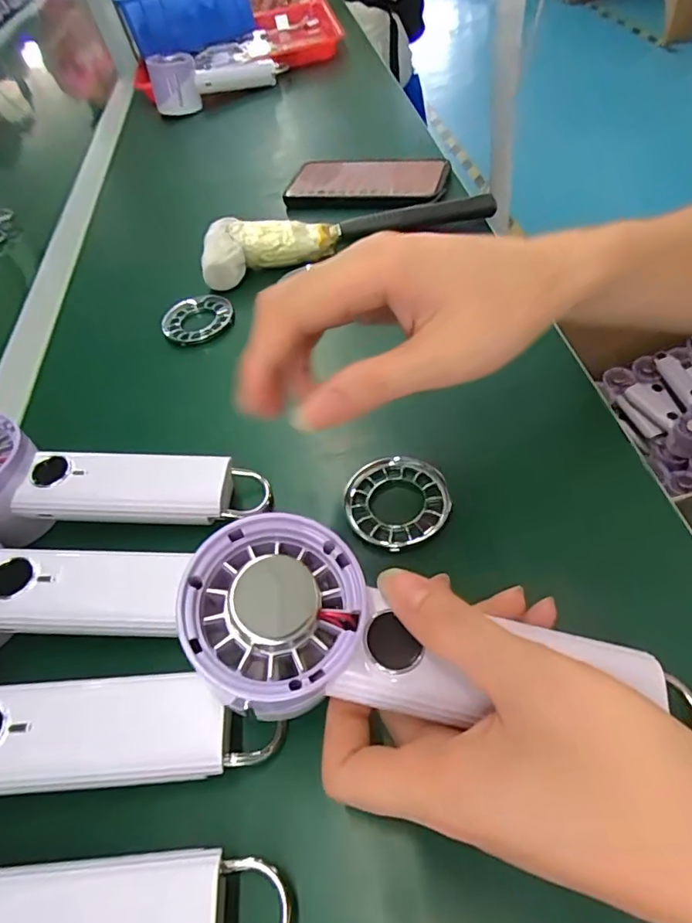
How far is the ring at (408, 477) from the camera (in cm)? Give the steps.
Edge pixels: (343, 504), (452, 504)
Physical size: about 6.0 cm
Size in the image = 452 - 343 = 109 px
Focal length: about 520 px
Depth = focal length * physical size / size in the image = 520 * 6.0 / 109 = 28.6 cm
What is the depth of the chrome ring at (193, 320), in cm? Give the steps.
Edge pixels: (161, 330), (234, 311)
Physical size: about 6.1 cm
Size in the image = sqrt((234 - 161)^2 + (330 - 311)^2) = 75 px
Depth = focal length * physical size / size in the image = 520 * 6.1 / 75 = 42.3 cm
